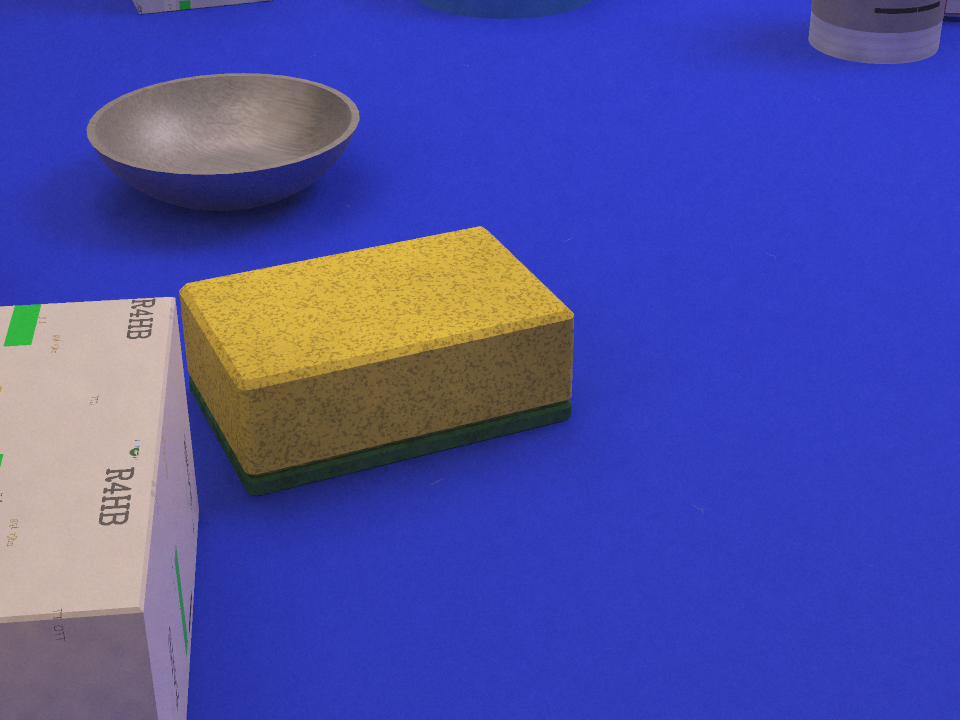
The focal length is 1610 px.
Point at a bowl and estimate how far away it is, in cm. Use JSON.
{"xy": [224, 138], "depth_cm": 65.7}
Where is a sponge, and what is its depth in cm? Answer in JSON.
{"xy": [375, 357], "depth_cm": 44.3}
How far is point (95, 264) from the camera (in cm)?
57.4
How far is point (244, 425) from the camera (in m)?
0.436
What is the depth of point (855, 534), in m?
0.433
